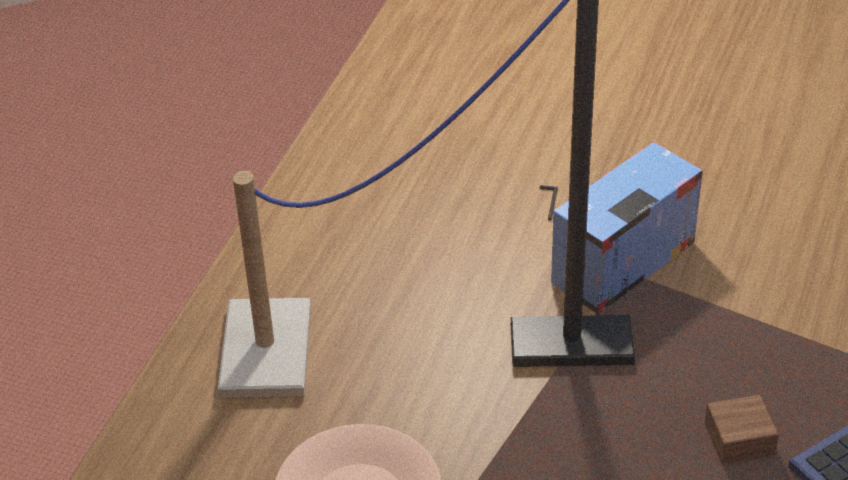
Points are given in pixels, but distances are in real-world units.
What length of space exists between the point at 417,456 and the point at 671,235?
35.8cm

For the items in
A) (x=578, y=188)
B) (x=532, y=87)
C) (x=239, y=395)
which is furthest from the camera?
(x=532, y=87)

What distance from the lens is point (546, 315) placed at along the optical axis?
5.232 feet

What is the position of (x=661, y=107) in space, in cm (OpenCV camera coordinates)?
(26.2, -14.6, 182.5)

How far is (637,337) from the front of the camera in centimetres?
156.9

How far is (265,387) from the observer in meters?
1.517

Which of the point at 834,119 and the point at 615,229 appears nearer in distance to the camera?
the point at 615,229

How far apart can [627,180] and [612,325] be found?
14.2 centimetres

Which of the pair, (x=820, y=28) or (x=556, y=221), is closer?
(x=556, y=221)

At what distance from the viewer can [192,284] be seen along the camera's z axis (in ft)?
9.410

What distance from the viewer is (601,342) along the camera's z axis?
1.545 metres

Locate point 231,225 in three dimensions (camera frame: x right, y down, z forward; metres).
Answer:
(-0.346, -0.026, 2.977)

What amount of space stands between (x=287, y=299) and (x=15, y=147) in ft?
5.591

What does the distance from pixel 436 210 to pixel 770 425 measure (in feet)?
1.432

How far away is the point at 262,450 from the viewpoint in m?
1.481

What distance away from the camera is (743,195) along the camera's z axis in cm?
171.4

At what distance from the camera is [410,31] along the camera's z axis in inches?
76.48
